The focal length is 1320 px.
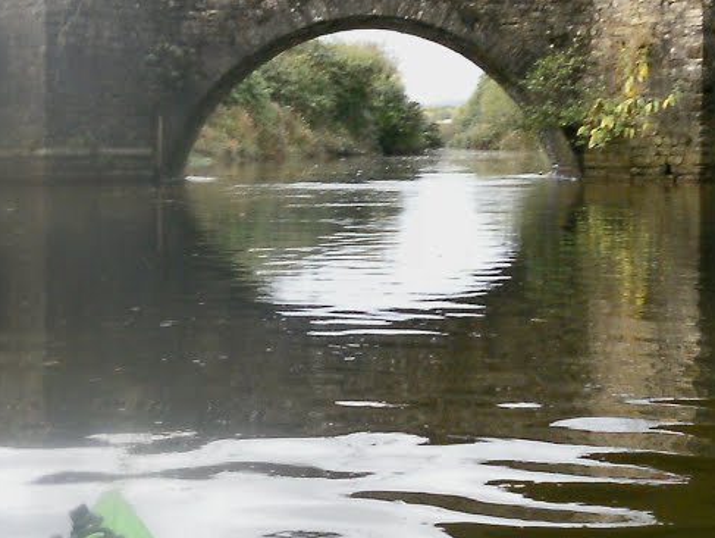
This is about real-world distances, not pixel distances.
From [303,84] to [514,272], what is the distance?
24004 mm

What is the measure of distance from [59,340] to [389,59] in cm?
2954

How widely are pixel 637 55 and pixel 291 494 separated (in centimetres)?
1489

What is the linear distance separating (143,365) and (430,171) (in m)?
19.5

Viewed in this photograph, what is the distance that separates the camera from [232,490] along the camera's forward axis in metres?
2.74

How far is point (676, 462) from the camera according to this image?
2.91 metres

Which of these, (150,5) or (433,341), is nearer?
(433,341)

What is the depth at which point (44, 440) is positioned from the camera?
3.21 m

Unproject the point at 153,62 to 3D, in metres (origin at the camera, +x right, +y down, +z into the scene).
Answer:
(-2.62, -2.66, 17.01)

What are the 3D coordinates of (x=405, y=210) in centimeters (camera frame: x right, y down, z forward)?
(42, -51, 1151)

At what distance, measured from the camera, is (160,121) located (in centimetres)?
1715

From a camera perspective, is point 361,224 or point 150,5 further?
point 150,5

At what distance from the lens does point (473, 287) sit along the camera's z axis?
6011mm

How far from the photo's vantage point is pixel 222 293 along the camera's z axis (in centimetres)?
590

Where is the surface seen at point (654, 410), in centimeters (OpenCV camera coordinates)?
(77, 37, 341)

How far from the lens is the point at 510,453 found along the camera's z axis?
3011 mm

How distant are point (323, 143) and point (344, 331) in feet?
87.6

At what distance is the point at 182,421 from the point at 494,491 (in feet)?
3.25

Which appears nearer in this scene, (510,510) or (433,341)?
(510,510)

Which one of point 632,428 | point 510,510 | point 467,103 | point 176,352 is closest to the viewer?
point 510,510

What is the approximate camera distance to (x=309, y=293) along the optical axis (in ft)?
19.1

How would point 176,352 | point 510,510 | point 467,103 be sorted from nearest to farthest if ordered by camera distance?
1. point 510,510
2. point 176,352
3. point 467,103

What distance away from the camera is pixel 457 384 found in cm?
380
